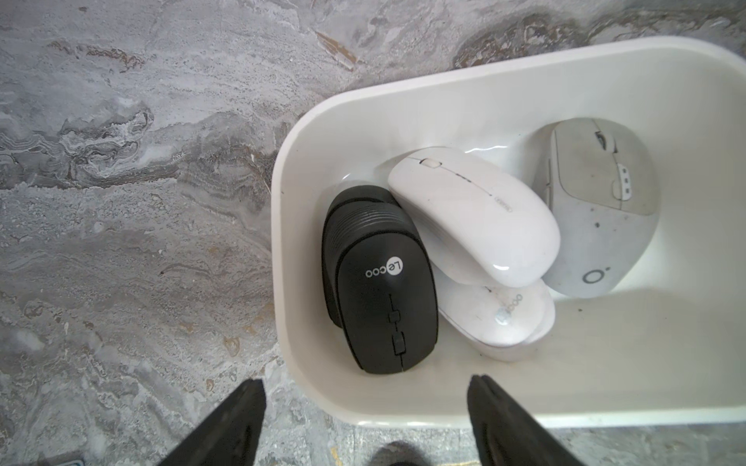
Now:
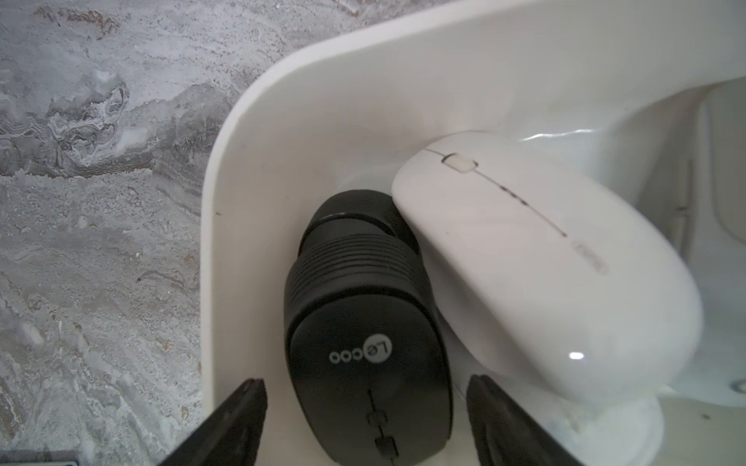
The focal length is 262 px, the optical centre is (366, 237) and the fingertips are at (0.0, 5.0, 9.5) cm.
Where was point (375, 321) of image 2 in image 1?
[392, 249]
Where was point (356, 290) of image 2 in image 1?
[380, 231]
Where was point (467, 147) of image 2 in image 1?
[434, 155]
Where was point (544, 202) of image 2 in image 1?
[480, 180]
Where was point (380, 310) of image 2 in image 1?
[395, 242]
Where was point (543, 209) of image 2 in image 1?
[479, 183]
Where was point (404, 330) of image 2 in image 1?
[409, 254]
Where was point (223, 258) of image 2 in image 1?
[285, 225]
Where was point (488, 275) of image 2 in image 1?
[455, 220]
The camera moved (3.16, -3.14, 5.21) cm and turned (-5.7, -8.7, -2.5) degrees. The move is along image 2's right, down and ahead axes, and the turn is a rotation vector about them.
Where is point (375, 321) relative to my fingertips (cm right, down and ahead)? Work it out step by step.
Same point in image 1: (392, 249)
Lens distortion: small
Without the rotation = (392, 249) rotated by (5.7, 8.7, 2.5) degrees = (433, 225)
Disparity in y = 225 - 321 = -96 px
Pixels from centre = 225 - 237 = -12 px
Depth = (focal length * move down - pixels from centre * move ahead) / disparity = (262 * (-3.14) - (-12) * 5.21) / (-96) = (-822.68 - (-62.52)) / (-96) = -760.16 / (-96) = 7.9 cm
Right of the camera = (x - centre x) * depth / focal length = (375 - 366) * 7.9 / 262 = 0.3 cm
Down from the camera = (y - centre y) * depth / focal length = (321 - 237) * 7.9 / 262 = 2.5 cm
From the fingertips = (right, down, depth) - fingertips = (0.3, 2.5, 7.9) - (0.0, 5.0, 9.5) = (0.3, -2.5, -1.6) cm
Would closing now pinch that exact spot? no
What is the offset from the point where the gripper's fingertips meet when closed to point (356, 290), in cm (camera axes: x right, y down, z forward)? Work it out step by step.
Same point in image 1: (380, 231)
Lens distortion: small
Without the rotation = (380, 231) rotated by (5.7, 8.7, 2.5) degrees = (422, 206)
Disparity in y = 206 - 290 = -84 px
Pixels from centre = 206 - 237 = -31 px
Depth = (focal length * move down - pixels from centre * move ahead) / disparity = (262 * (-3.14) - (-31) * 5.21) / (-84) = (-822.68 - (-161.51)) / (-84) = -661.17 / (-84) = 7.9 cm
Right of the camera = (x - centre x) * depth / focal length = (356 - 366) * 7.9 / 262 = -0.3 cm
Down from the camera = (y - centre y) * depth / focal length = (290 - 237) * 7.9 / 262 = 1.6 cm
From the fingertips = (right, down, depth) - fingertips = (-0.3, 1.6, 7.9) - (0.0, 5.0, 9.5) = (-0.3, -3.4, -1.6) cm
Would closing now pinch that exact spot? no
